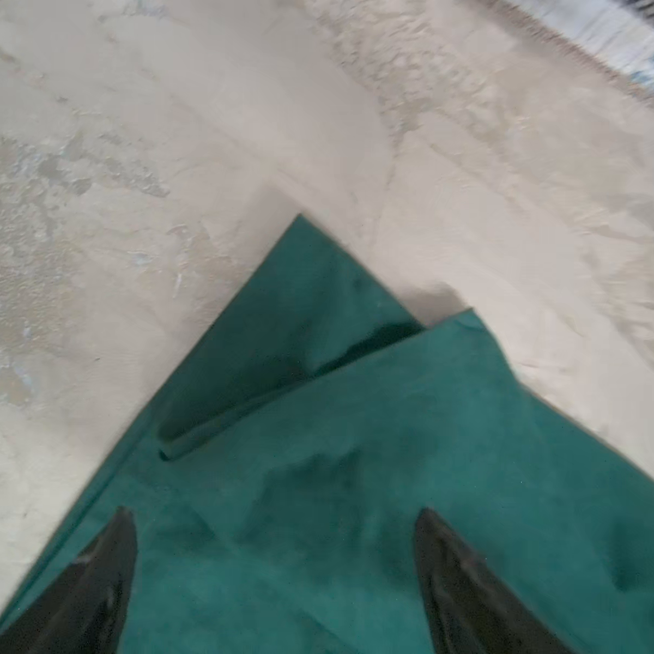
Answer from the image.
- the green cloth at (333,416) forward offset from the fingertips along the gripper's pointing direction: 0.07 m.
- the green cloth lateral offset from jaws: 0.03 m to the right.
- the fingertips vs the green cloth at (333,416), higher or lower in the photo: Lower.
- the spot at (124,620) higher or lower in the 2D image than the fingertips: Lower.
